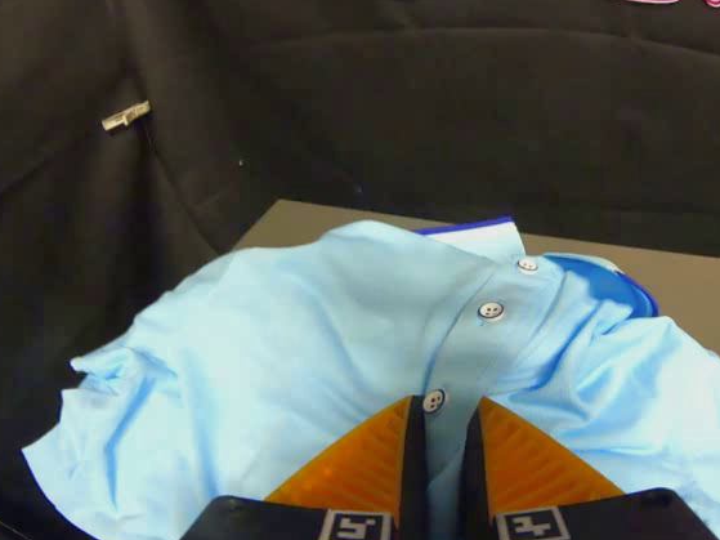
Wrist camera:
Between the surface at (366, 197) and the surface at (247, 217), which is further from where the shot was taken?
The surface at (247, 217).

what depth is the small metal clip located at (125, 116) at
About 72.0 cm.

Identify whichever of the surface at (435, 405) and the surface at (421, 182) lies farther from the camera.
The surface at (421, 182).

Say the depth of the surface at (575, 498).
About 7.6 cm.

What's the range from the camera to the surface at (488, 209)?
About 76.9 cm.

